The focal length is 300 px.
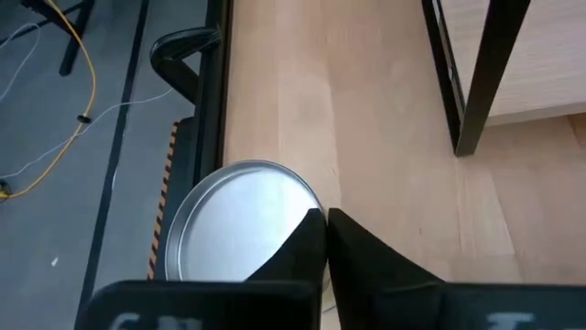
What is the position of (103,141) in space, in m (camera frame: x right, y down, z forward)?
(-1.121, -0.154, 1.718)

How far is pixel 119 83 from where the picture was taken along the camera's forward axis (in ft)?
6.120

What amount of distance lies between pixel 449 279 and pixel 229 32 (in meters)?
0.292

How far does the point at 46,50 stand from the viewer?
2409 mm

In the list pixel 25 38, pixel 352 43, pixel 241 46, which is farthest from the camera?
pixel 25 38

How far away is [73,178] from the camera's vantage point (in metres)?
1.700

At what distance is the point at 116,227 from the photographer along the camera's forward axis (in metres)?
1.441

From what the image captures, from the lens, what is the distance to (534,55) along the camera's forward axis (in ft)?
0.491

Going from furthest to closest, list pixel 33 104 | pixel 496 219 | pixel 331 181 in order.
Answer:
pixel 33 104, pixel 331 181, pixel 496 219

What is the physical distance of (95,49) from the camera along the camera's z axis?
2.128 meters

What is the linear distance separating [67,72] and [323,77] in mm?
2635

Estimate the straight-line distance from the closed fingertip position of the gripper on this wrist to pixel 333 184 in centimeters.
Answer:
10.6

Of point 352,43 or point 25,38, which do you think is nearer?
point 352,43

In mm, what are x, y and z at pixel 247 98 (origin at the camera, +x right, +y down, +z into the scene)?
(-44, -64, 272)

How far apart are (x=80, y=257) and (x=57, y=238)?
238 millimetres

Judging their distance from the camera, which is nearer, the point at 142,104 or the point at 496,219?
the point at 496,219

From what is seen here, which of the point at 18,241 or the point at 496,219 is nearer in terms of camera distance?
the point at 496,219

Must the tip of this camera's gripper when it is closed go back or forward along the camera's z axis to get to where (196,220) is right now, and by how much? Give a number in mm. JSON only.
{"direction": "forward", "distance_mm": 21}

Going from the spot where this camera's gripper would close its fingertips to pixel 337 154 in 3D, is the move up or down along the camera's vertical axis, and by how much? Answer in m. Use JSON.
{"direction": "up", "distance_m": 0.029}

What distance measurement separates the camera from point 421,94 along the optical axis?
21.3 centimetres

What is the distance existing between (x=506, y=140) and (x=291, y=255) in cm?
17.8

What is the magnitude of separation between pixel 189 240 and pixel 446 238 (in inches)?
5.69

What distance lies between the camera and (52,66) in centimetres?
227.6

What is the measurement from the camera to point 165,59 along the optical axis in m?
0.296

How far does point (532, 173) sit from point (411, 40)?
129 millimetres

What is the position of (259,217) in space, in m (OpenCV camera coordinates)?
(-0.015, 0.021, 0.123)

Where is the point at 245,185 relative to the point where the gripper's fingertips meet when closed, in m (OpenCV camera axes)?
(-0.032, -0.011, 0.019)
